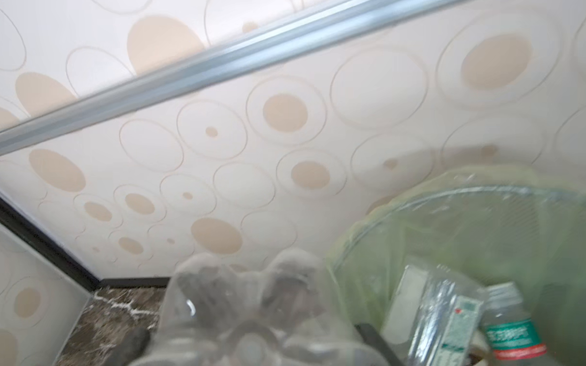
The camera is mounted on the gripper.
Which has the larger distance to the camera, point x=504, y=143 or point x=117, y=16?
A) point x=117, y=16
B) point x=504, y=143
B
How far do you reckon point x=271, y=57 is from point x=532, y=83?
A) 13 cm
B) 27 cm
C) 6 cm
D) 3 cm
B
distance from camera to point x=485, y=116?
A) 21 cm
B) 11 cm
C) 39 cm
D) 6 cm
C
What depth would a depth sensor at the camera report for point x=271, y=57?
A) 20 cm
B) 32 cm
B
